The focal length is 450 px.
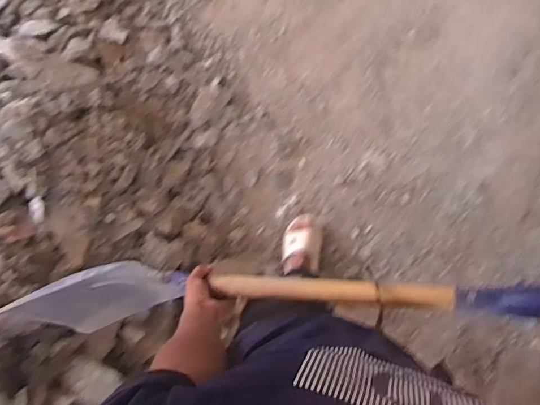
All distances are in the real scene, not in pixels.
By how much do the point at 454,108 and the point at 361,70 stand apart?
347mm

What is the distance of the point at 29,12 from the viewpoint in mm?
1622

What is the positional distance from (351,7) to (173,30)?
0.648 metres

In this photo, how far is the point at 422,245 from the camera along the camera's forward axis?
1451mm

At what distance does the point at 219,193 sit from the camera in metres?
1.531

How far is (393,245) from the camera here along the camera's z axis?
145.6 centimetres

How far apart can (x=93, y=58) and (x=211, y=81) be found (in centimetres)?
38.7

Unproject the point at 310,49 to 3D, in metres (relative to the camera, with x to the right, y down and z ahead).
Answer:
(0.149, -0.555, 1.612)

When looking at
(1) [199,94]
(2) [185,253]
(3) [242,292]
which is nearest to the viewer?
(3) [242,292]

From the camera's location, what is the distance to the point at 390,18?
1570 millimetres

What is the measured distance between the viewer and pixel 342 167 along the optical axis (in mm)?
1521

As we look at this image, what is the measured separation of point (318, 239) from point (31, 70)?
1.047m

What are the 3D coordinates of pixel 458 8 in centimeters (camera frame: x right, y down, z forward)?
(66.7, -68.6, 154.0)

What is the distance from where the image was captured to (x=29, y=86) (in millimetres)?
1406

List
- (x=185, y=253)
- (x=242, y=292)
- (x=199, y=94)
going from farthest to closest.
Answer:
1. (x=199, y=94)
2. (x=185, y=253)
3. (x=242, y=292)

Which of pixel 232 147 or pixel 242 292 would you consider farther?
pixel 232 147

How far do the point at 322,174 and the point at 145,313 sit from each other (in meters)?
0.723

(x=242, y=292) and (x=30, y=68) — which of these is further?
(x=30, y=68)

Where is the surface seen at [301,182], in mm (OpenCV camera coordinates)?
(110, -69, 1535)

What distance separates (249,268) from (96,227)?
472 millimetres

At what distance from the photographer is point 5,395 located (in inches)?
45.38

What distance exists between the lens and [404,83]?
1543mm

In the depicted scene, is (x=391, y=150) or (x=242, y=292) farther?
(x=391, y=150)
